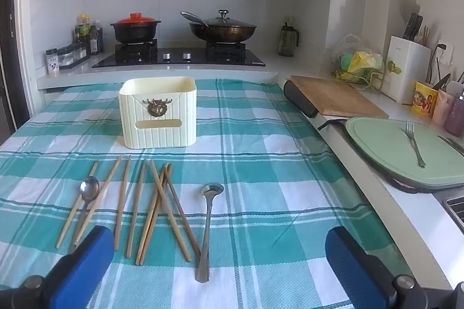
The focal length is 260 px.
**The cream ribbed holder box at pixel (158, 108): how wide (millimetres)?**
157

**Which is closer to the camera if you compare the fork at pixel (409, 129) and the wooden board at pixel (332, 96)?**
fork

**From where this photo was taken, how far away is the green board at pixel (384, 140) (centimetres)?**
47.1

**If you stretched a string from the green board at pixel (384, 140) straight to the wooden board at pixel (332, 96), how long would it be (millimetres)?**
245

